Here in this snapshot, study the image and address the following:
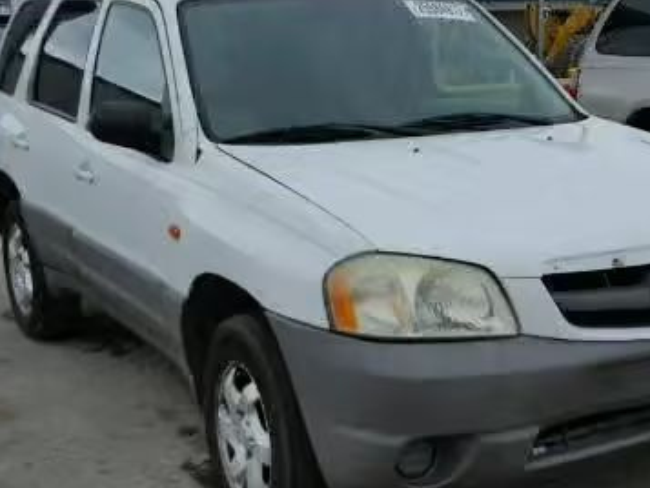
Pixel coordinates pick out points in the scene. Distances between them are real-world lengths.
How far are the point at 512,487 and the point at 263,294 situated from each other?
0.88m

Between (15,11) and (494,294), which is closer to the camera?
(494,294)

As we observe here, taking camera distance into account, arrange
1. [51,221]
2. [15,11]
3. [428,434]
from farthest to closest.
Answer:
[15,11] → [51,221] → [428,434]

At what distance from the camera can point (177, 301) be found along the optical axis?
3785 mm

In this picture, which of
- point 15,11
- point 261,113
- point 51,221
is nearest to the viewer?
point 261,113

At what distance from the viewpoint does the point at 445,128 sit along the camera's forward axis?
402 centimetres

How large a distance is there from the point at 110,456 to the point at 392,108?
1712 mm

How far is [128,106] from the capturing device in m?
3.89

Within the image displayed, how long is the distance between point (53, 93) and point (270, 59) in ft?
5.19

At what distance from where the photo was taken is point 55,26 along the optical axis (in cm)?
543

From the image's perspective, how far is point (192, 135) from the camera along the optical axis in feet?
12.5

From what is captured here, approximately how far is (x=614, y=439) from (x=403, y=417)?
63cm

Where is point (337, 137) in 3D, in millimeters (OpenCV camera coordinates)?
(44, -363, 3834)

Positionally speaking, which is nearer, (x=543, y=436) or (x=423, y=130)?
(x=543, y=436)

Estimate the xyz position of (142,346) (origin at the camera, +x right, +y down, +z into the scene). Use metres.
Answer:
(-0.94, 0.53, 5.79)

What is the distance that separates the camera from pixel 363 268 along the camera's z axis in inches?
115

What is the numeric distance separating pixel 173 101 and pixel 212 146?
32 cm

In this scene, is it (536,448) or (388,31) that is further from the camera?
(388,31)

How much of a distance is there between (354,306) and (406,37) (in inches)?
69.8

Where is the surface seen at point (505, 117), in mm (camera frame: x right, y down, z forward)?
(681, -477, 4219)

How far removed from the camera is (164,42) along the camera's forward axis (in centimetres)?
413

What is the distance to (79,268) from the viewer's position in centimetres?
487

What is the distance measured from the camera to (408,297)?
290 centimetres
